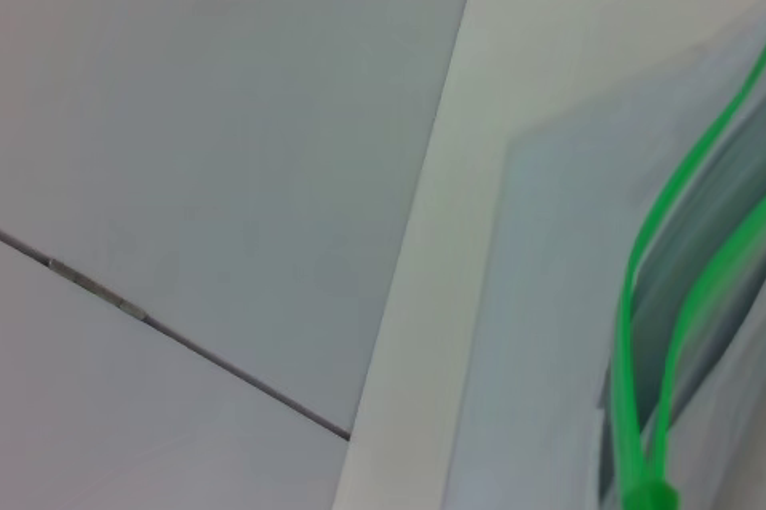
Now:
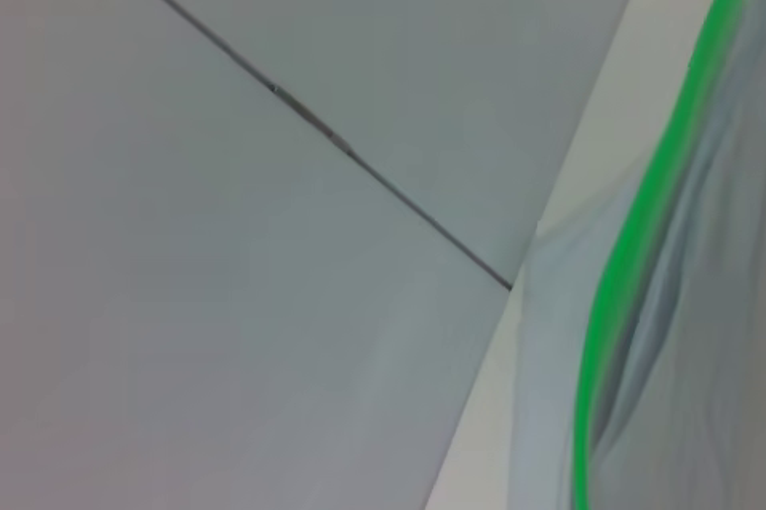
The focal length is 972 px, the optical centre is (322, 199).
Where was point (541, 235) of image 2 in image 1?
[372, 370]
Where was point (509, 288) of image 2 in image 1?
[347, 438]
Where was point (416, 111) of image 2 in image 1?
[219, 261]
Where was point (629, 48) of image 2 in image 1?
[440, 158]
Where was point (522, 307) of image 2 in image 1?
[359, 455]
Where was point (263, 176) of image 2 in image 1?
[43, 369]
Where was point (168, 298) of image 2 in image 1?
out of view
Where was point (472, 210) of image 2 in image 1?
[294, 357]
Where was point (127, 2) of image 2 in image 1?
out of view
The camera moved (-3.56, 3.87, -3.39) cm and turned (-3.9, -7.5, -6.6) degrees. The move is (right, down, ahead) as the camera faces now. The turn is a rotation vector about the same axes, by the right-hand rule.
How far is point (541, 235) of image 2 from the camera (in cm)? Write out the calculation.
Same point in image 1: (372, 370)
Lens distortion: small
Corrected for the turn = (372, 370) rotated by (3.9, 7.5, 6.6) degrees = (483, 316)
Parallax in y = 316 - 235 = 81 px
Pixels from centre = 316 - 199 = 117 px
Depth = (focal length * move down - pixels from centre * move ahead) / parallax = (972 * 3.87 - 117 * (-3.39)) / 81 = (3761.64 - (-396.63)) / 81 = 4158.27 / 81 = 51.3 cm
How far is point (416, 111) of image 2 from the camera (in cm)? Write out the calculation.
Same point in image 1: (219, 261)
Lens distortion: small
Corrected for the turn = (219, 261) rotated by (3.9, 7.5, 6.6) degrees = (344, 190)
Parallax in y = 190 - 111 = 79 px
Pixels from centre = 190 - 199 = -9 px
Depth = (focal length * move down - pixels from centre * move ahead) / parallax = (972 * 3.87 - (-9) * (-3.39)) / 79 = (3761.64 - 30.51) / 79 = 3731.13 / 79 = 47.2 cm
